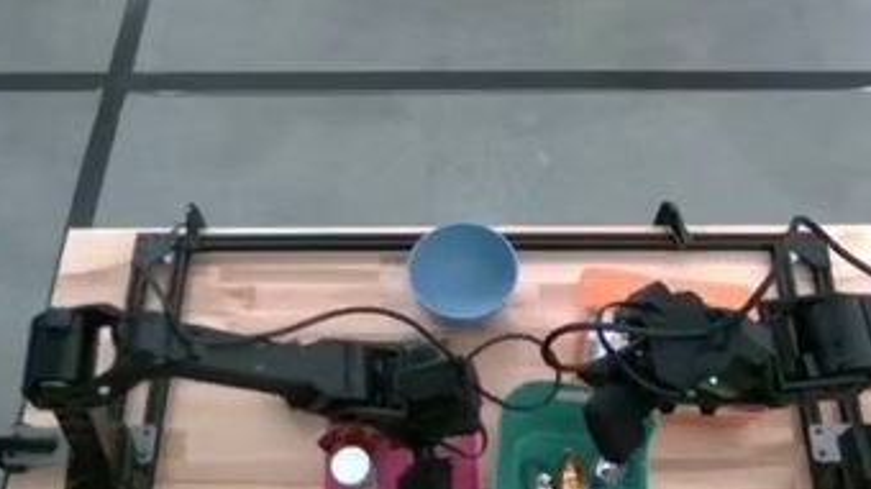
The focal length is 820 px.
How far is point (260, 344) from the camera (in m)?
0.741
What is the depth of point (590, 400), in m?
0.687
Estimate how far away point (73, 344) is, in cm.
69.4
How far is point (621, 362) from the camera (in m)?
0.732
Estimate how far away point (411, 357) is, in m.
0.959
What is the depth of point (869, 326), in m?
0.605
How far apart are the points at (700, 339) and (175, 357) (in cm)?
42.6
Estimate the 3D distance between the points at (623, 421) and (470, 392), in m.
0.191
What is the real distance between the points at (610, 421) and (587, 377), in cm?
11.4
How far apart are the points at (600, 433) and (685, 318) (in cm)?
13.0
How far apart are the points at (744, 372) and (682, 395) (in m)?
0.096
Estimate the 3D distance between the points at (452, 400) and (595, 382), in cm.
14.1
